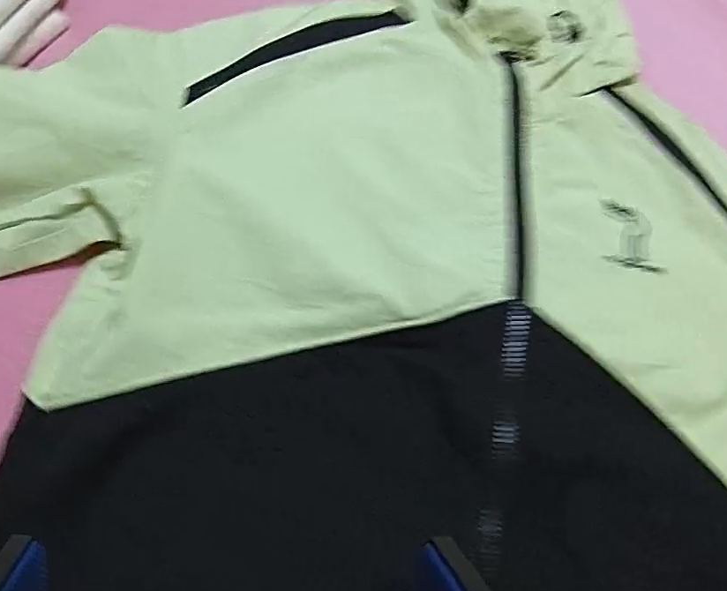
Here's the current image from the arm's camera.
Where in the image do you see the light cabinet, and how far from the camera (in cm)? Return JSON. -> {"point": null, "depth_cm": null}
How far are pixel (x=280, y=32) and the jacket @ (x=318, y=212) from each other (cm)? Return JSON. -> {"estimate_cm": 17.6}
